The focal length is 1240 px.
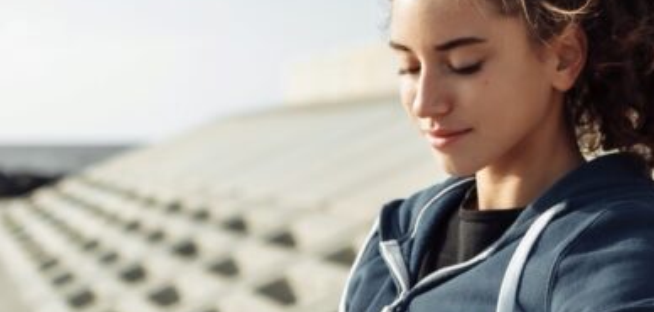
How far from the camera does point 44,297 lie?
8501mm

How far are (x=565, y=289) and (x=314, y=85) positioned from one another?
1664 centimetres

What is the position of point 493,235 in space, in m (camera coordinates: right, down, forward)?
(0.23, 0.11, 1.75)

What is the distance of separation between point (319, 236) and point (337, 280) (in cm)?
125

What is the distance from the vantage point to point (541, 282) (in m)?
1.52

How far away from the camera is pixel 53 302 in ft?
26.8

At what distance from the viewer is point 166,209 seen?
10099 mm

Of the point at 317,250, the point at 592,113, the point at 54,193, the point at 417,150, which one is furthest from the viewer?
the point at 54,193

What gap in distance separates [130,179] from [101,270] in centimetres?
515

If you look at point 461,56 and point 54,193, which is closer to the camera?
point 461,56

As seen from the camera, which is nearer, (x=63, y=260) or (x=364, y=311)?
(x=364, y=311)

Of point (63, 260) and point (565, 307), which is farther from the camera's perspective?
point (63, 260)

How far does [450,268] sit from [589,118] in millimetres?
303

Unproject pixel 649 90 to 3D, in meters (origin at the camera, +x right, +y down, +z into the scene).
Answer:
(0.44, -0.09, 1.75)

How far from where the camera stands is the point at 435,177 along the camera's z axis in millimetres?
7089

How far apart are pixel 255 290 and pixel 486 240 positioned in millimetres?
4246

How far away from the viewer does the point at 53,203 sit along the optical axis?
14.7m

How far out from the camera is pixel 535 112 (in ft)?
5.53

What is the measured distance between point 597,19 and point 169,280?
5713 millimetres

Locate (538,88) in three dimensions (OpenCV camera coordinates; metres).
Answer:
(0.28, -0.09, 1.67)

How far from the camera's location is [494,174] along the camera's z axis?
1792mm

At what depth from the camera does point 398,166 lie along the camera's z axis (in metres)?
7.97

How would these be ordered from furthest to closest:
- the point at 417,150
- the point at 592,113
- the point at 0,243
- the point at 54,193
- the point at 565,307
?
1. the point at 54,193
2. the point at 0,243
3. the point at 417,150
4. the point at 592,113
5. the point at 565,307
